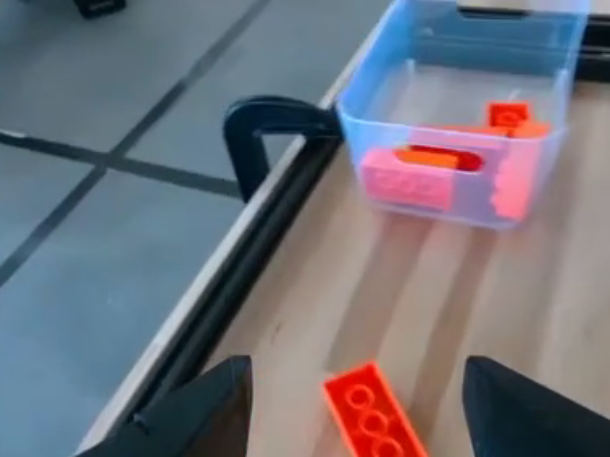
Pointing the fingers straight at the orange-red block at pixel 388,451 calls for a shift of 2.4cm to the right and 10.9cm down.
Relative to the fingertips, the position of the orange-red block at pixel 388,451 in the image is lower.
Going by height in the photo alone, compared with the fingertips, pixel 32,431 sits lower.
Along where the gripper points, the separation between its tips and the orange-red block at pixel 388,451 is 12.3cm.
